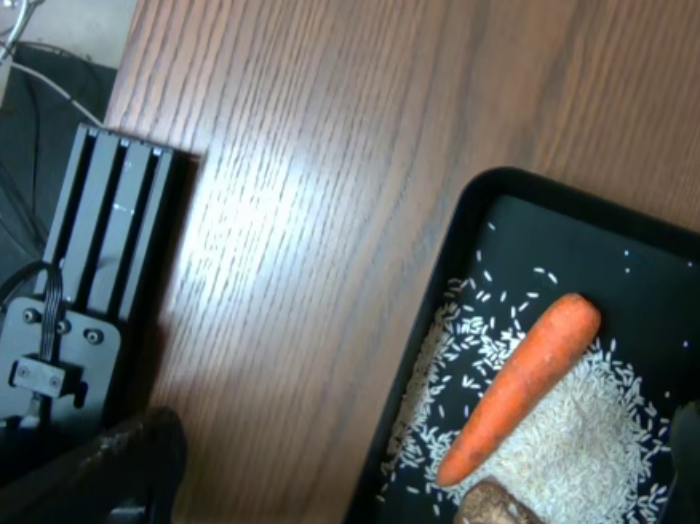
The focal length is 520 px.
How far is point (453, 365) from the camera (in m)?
0.306
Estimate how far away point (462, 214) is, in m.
0.285
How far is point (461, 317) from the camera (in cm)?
30.5
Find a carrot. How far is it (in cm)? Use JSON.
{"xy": [544, 358], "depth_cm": 28.0}
